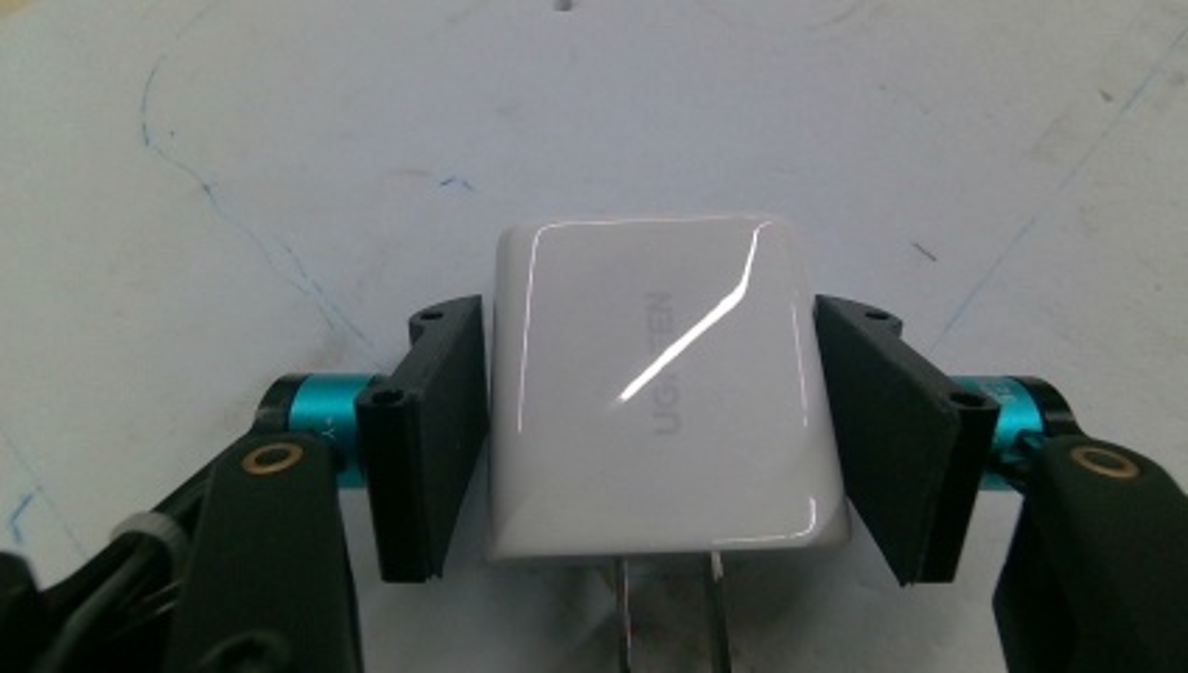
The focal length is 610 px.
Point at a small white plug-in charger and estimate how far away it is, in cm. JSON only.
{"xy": [665, 452], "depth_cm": 7.5}
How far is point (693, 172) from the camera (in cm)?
12.7
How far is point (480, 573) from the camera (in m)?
0.095
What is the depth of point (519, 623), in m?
0.091
